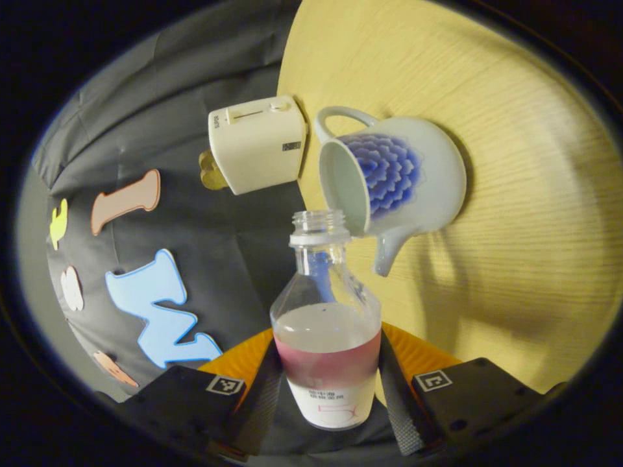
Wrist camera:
the spot at (305, 257) depth value: 100 mm.
greater camera distance (the spot at (322, 381), the spot at (477, 265)): The spot at (477, 265).
far object the spot at (420, 372) vs the spot at (178, 360): The spot at (178, 360).
distance to the spot at (450, 272) minus distance to the spot at (383, 347): 41 mm.
line length the spot at (383, 347) to the spot at (322, 381): 41 mm.
measured distance the spot at (450, 272) to the spot at (420, 372): 103 mm.
